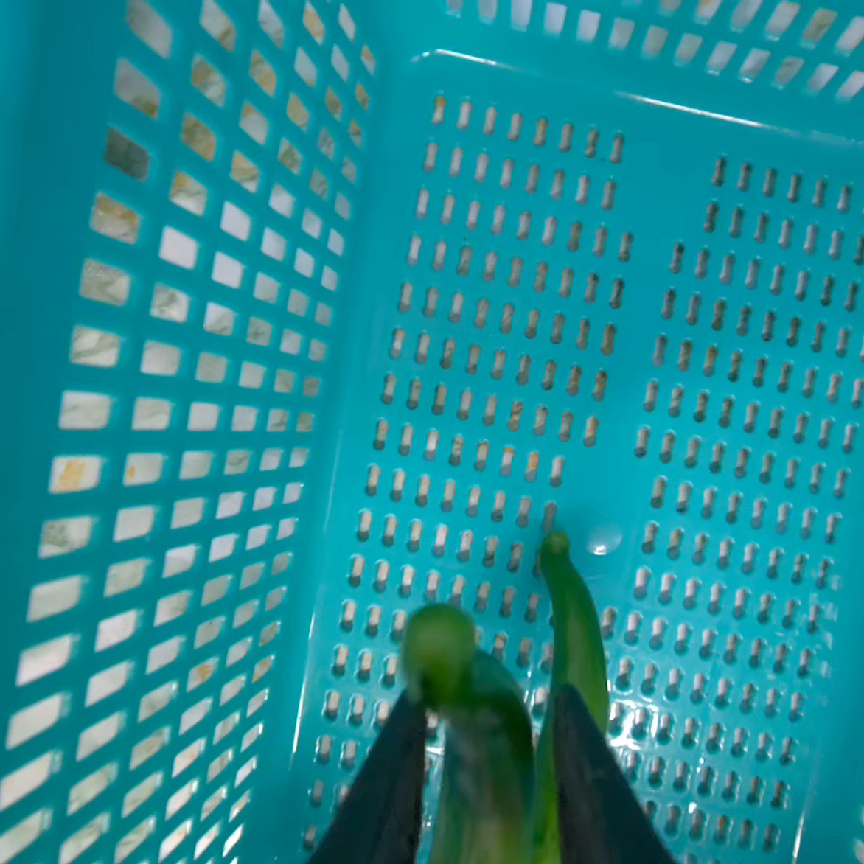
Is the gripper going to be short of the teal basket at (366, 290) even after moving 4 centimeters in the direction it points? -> Yes
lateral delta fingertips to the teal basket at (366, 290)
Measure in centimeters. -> Left by 3.7 centimeters
